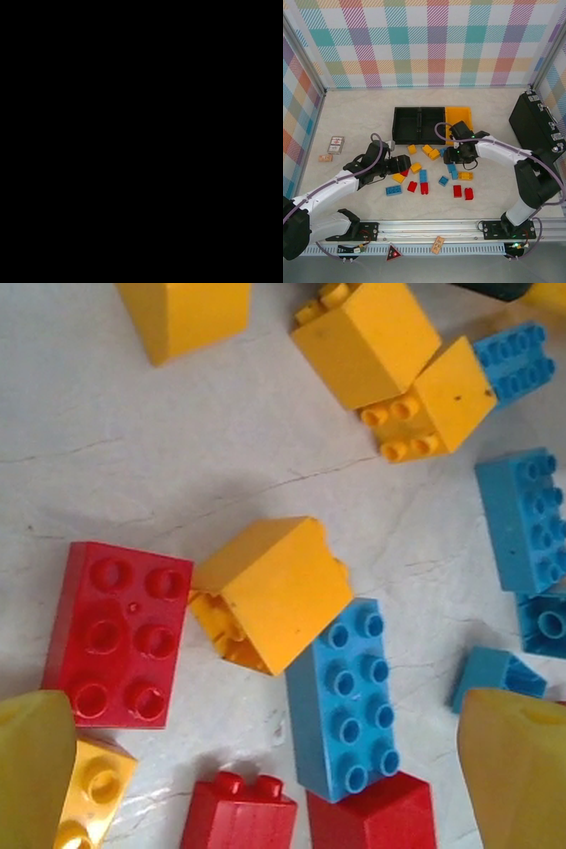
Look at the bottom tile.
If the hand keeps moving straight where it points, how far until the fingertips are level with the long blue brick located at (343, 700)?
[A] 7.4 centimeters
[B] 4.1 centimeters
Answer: [A] 7.4 centimeters
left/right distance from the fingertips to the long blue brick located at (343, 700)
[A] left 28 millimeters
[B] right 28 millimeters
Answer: [B] right 28 millimeters
